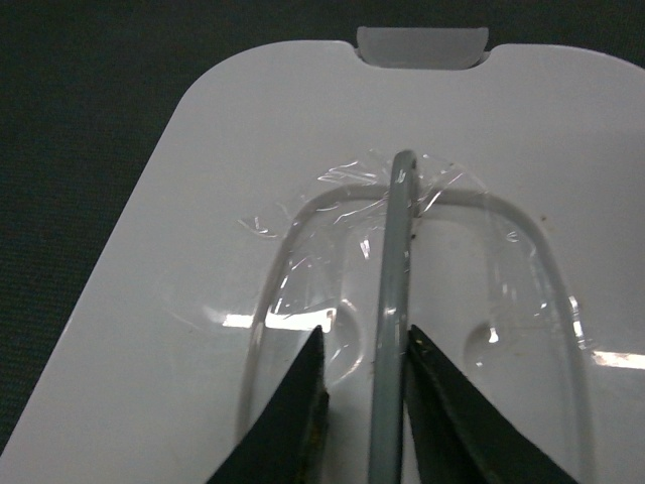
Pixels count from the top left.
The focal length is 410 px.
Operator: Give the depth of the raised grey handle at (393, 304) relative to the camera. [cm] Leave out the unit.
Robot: 8.8
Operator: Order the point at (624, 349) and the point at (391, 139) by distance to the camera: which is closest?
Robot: point at (624, 349)
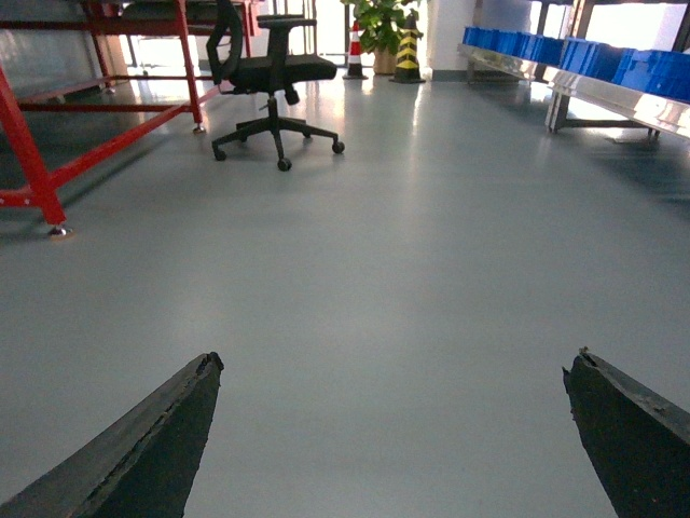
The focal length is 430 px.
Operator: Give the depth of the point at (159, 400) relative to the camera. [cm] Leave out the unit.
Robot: 8.2
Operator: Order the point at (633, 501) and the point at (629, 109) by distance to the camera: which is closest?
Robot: point at (633, 501)
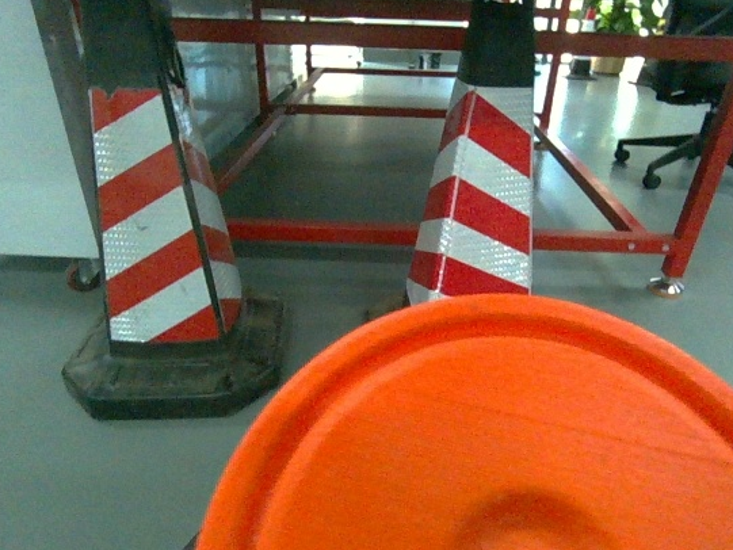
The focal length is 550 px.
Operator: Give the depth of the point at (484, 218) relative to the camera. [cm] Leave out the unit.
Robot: 89.1
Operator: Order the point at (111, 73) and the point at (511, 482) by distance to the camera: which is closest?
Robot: point at (511, 482)
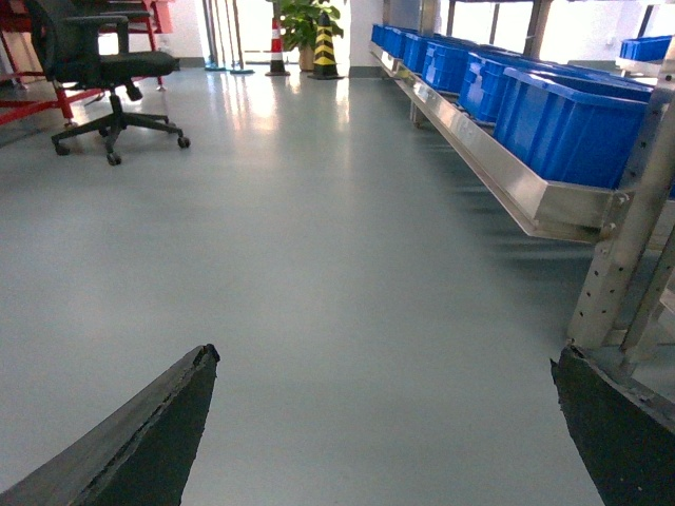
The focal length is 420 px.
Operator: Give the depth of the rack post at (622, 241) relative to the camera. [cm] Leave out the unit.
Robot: 74.9
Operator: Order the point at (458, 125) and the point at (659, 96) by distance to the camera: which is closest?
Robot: point at (659, 96)
